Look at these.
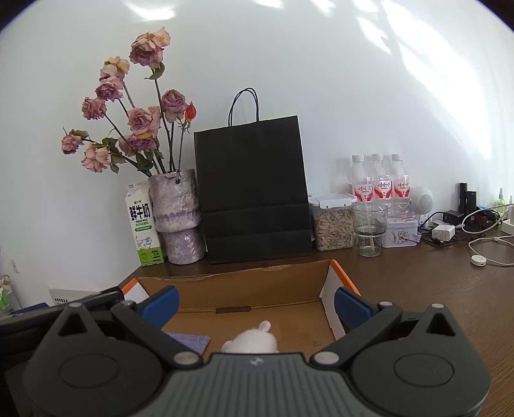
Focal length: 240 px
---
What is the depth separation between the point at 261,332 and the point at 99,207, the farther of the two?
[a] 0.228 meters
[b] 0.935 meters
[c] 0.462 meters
[c]
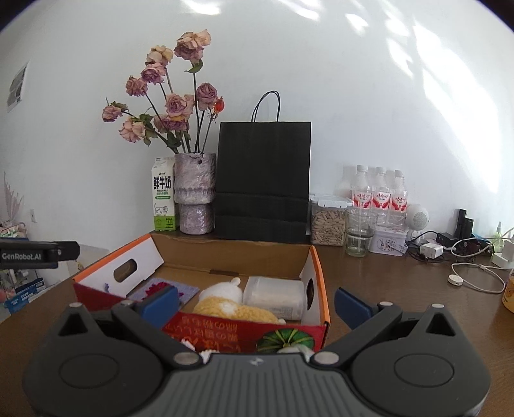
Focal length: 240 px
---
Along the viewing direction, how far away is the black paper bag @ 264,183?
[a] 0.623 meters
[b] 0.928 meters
[a]
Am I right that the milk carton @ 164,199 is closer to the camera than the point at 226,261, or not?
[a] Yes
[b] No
[b]
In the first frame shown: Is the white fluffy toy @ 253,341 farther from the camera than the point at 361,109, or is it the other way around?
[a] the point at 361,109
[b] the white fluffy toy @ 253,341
[a]
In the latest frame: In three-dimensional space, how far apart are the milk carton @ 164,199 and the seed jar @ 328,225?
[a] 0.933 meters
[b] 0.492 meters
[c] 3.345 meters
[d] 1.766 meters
[b]
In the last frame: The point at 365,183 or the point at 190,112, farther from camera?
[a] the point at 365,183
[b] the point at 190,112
[a]
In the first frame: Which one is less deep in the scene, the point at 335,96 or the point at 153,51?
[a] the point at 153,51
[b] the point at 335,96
[a]
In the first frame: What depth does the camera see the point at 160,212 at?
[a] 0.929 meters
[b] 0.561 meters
[b]
